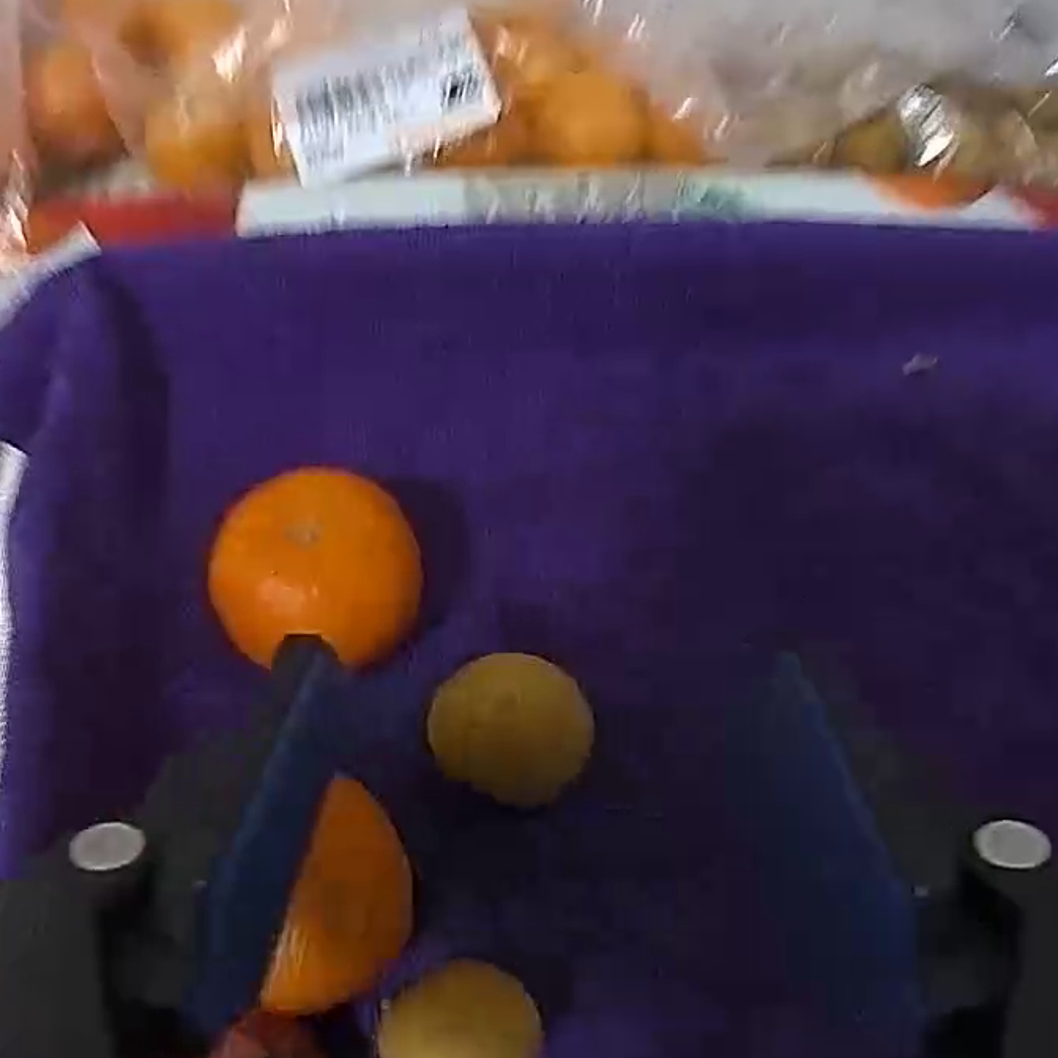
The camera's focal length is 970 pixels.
Which of the yellow fruit seen at (461, 1036) or the yellow-green fruit seen at (508, 729) has the larger y coordinate if y increases upward in the image?
The yellow-green fruit
Assuming x increases rightward, does the purple towel seen at (733, 421) have a larger x-coordinate than the image's centre pixel?
Yes
